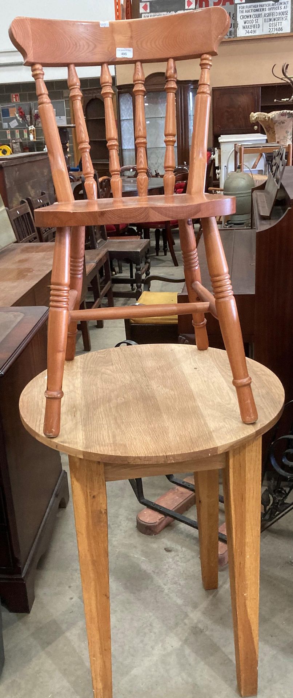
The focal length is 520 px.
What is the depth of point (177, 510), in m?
1.70
